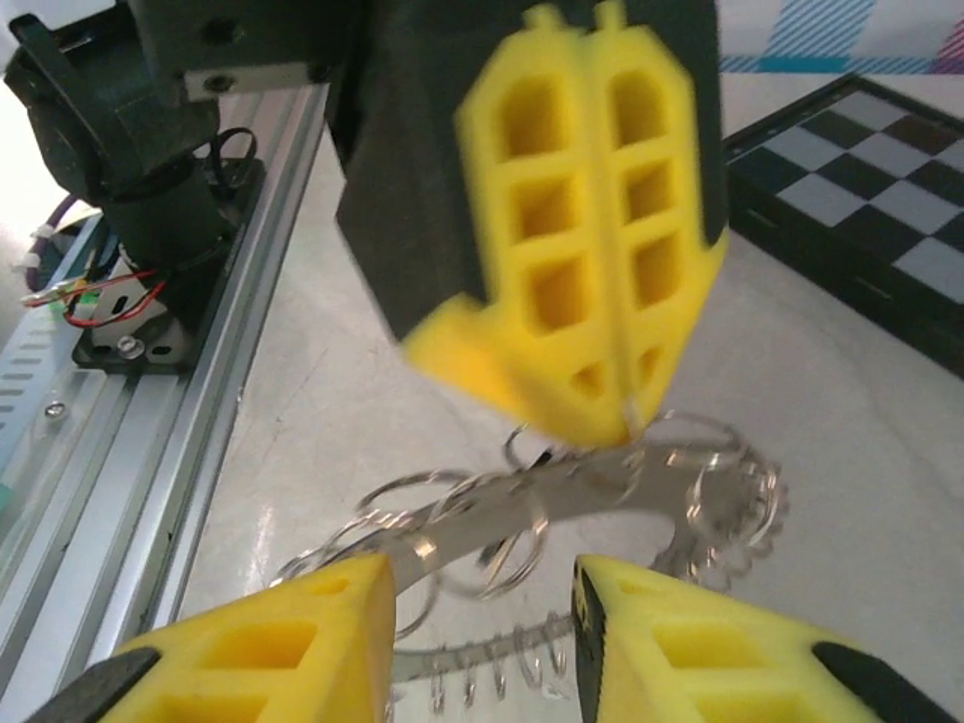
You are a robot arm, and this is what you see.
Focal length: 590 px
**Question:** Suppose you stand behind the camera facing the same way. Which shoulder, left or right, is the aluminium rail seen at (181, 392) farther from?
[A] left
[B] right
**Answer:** B

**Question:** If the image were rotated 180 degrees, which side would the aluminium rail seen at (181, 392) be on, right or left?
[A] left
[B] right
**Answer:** B

